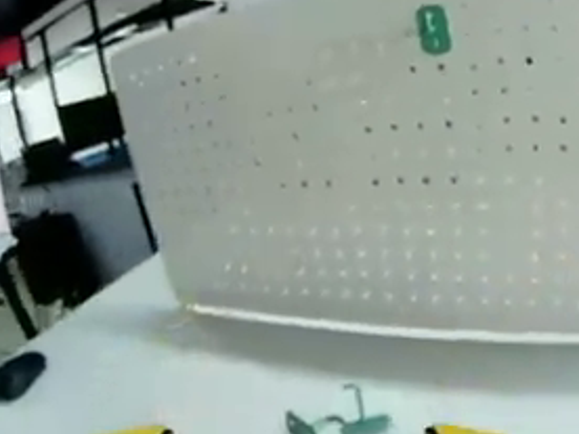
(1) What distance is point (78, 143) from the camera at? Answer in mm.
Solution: Approximately 2841 mm.
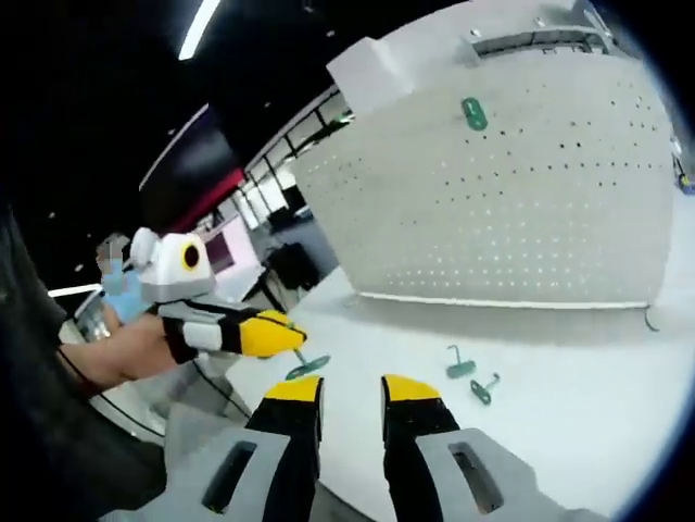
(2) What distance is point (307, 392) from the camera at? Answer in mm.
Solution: Approximately 86 mm.
